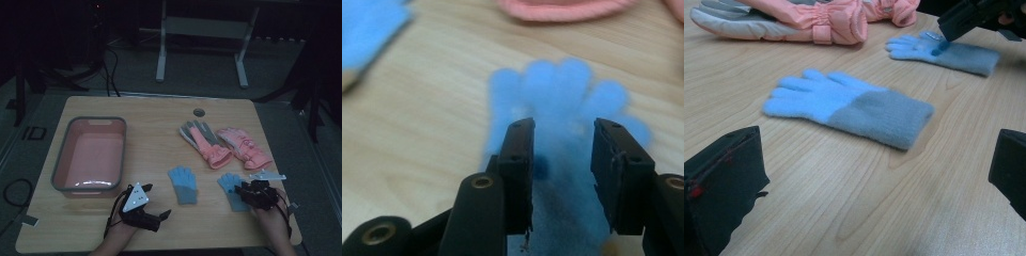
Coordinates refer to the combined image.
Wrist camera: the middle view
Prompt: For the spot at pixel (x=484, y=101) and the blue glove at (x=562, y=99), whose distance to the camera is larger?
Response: The spot at pixel (x=484, y=101).

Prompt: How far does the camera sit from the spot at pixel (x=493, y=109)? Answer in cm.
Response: 14.7 cm.

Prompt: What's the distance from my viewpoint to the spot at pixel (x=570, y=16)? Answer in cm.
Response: 16.1 cm.

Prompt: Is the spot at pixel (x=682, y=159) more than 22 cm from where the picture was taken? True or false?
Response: False.

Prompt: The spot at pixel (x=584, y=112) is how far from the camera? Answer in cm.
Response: 12.7 cm.

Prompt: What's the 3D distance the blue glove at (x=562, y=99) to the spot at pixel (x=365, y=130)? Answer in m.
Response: 0.110 m.

